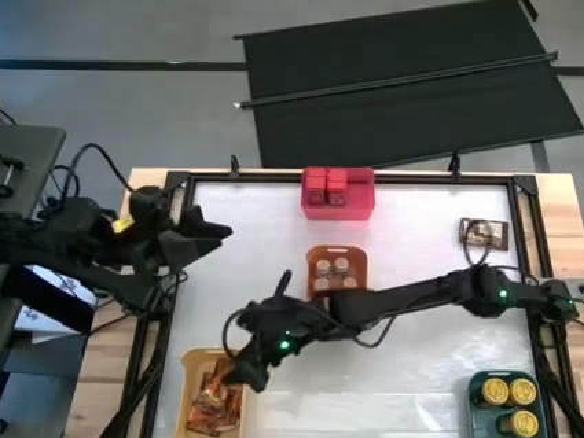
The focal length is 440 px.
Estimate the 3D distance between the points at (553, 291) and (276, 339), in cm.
57.0
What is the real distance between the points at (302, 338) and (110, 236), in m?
0.33
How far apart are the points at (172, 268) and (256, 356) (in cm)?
19.8
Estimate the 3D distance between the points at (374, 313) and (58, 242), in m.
0.49
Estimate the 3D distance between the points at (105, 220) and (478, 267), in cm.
58.8
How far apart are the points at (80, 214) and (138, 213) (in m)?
0.07
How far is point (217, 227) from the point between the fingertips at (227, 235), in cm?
2.9
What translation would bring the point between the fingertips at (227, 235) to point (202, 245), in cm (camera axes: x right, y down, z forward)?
-2.8, 1.4, -2.3
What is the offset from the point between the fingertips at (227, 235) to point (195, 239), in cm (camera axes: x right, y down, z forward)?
-3.7, 0.6, -2.5
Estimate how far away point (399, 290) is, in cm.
70.7
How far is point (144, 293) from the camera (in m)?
0.91
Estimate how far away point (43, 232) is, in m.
0.69
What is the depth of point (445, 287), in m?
0.70
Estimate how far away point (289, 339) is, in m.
0.72
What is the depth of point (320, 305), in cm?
69.5
